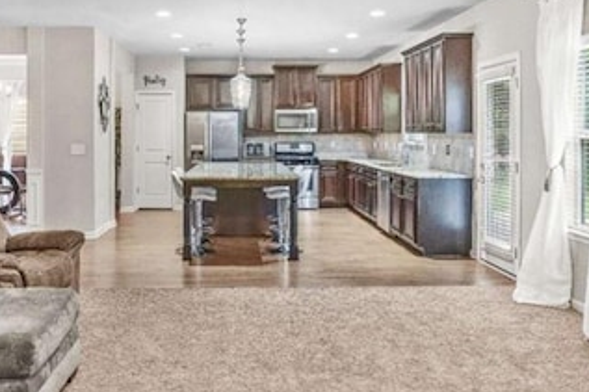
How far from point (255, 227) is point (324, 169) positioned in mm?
3593

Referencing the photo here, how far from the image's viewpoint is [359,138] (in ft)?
37.8

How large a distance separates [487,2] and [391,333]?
371cm

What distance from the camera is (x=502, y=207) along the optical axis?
21.0 feet

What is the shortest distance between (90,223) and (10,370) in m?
5.29

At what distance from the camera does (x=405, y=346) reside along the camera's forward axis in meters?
4.19

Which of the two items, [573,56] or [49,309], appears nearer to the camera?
[49,309]

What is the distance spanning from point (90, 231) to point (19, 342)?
17.2 ft

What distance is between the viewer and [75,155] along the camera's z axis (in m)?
7.70

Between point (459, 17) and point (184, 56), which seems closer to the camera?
point (459, 17)

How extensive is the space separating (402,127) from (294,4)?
3.63 m

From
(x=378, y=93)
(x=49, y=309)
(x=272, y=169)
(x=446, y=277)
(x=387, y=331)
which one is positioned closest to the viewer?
(x=49, y=309)

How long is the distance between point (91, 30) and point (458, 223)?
4.93 meters

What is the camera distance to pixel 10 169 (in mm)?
10561

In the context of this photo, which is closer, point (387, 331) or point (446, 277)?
point (387, 331)

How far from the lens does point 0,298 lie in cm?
332

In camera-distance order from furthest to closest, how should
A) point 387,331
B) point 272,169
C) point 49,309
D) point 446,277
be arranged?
point 272,169 → point 446,277 → point 387,331 → point 49,309

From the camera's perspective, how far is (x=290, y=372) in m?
3.72

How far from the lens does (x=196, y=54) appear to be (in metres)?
10.6

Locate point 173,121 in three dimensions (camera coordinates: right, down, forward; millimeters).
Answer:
(-2081, -1284, 10603)

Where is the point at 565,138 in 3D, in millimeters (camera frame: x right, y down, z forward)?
(2019, -450, 4862)

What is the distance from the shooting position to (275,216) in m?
7.80

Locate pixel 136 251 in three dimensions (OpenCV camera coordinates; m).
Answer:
(-1.80, 0.61, 7.13)
